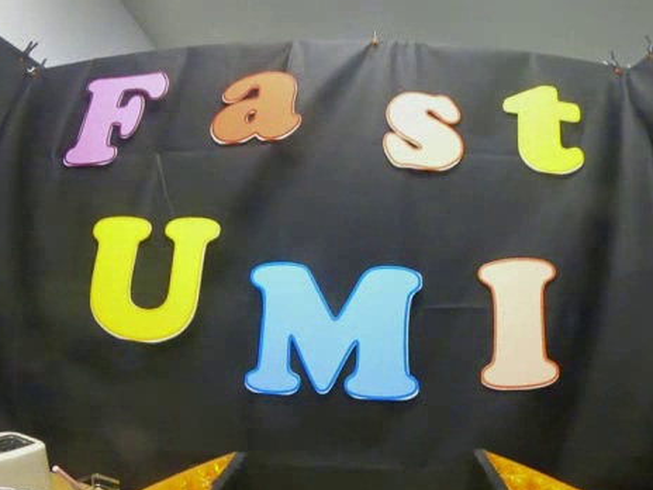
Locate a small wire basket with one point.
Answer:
(96, 489)

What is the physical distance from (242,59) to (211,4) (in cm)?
158.0

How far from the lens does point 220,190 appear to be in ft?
3.415

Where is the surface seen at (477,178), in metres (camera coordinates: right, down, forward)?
(0.339, -0.175, 0.975)

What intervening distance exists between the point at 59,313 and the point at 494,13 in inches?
101.35

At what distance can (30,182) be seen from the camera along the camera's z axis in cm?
110.0

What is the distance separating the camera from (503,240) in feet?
3.023

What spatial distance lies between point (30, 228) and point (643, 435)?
158.0 cm

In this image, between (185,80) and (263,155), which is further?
(185,80)

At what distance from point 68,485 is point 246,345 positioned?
593mm

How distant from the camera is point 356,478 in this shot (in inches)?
32.15

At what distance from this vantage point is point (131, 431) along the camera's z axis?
2.927 ft

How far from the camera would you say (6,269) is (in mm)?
1008

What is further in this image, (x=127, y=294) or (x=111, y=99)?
(x=111, y=99)

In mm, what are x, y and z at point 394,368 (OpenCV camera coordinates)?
(135, 280, 869)

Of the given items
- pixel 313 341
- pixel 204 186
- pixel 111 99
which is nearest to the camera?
pixel 313 341

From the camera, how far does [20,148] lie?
114.4 centimetres

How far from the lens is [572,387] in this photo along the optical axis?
0.804 m
